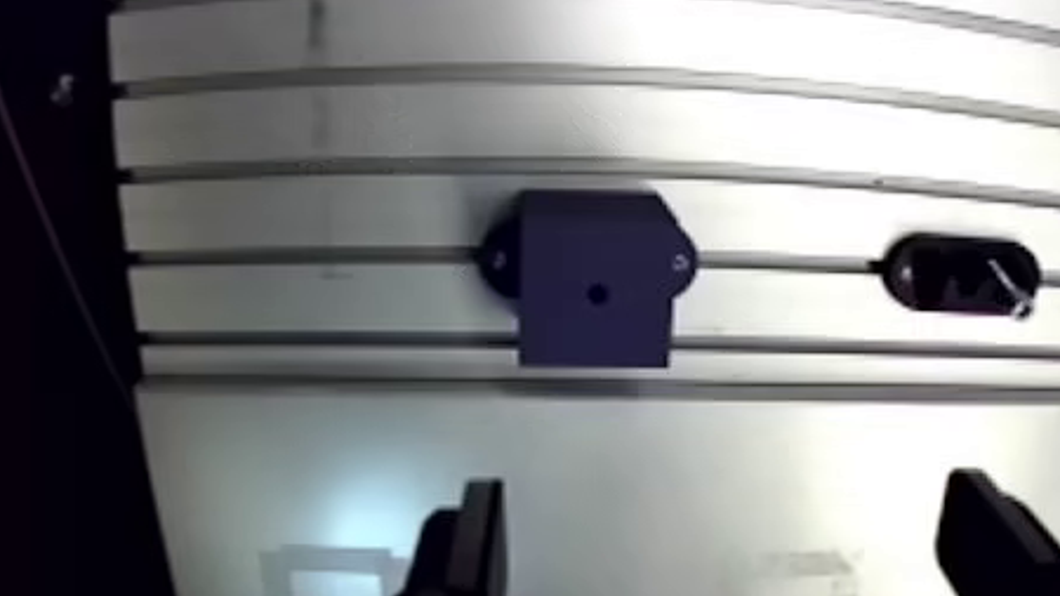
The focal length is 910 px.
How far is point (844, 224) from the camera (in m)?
0.49
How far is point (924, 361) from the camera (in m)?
0.53
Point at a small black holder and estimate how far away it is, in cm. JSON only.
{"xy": [587, 255], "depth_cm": 42.3}
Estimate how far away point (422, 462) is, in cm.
52.8
